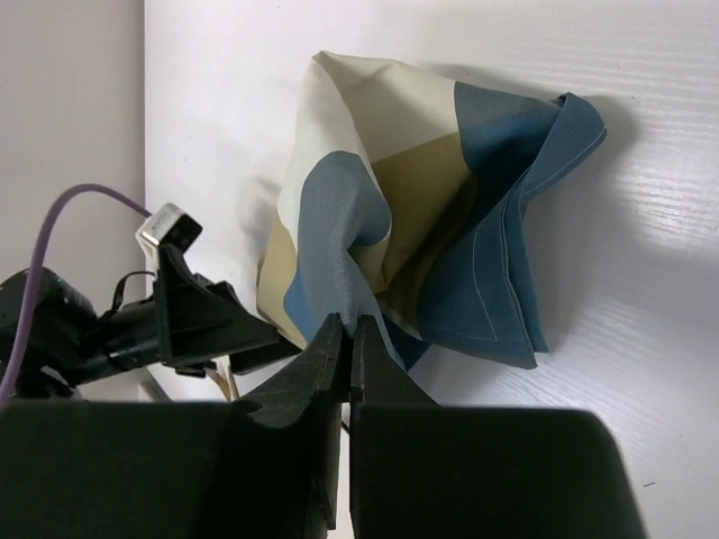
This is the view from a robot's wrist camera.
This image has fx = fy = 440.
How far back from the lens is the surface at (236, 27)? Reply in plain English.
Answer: Looking through the camera, the surface at (236, 27) is about 0.452 metres away.
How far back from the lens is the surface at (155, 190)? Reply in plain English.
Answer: Looking through the camera, the surface at (155, 190) is about 0.672 metres away.
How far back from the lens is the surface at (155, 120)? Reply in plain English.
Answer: Looking through the camera, the surface at (155, 120) is about 0.636 metres away.
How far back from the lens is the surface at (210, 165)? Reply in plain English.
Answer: Looking through the camera, the surface at (210, 165) is about 0.533 metres away.
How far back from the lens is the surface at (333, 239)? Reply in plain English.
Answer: Looking through the camera, the surface at (333, 239) is about 0.166 metres away.
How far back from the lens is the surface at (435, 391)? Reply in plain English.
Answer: Looking through the camera, the surface at (435, 391) is about 0.321 metres away.
